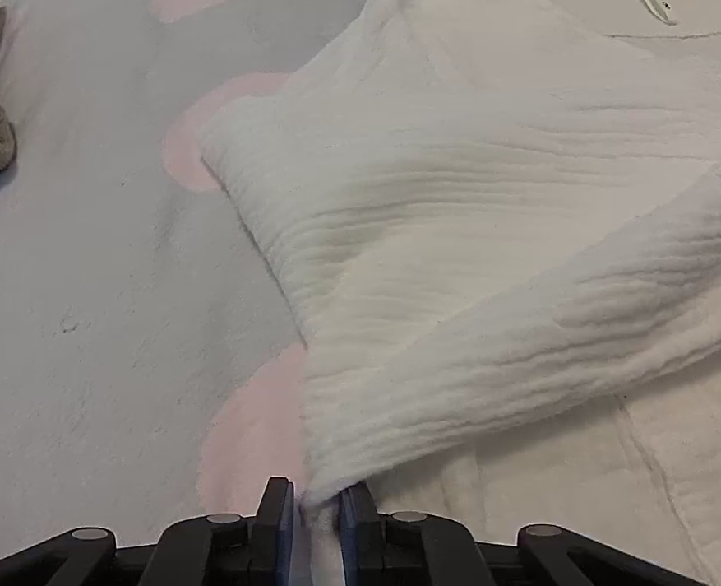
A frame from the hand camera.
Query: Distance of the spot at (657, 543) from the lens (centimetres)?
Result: 15.1 centimetres.
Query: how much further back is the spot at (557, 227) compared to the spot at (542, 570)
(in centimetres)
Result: 9.4 centimetres.
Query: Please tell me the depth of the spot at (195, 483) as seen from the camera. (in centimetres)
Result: 17.6 centimetres.
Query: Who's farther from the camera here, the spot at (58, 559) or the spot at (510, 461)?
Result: The spot at (510, 461).
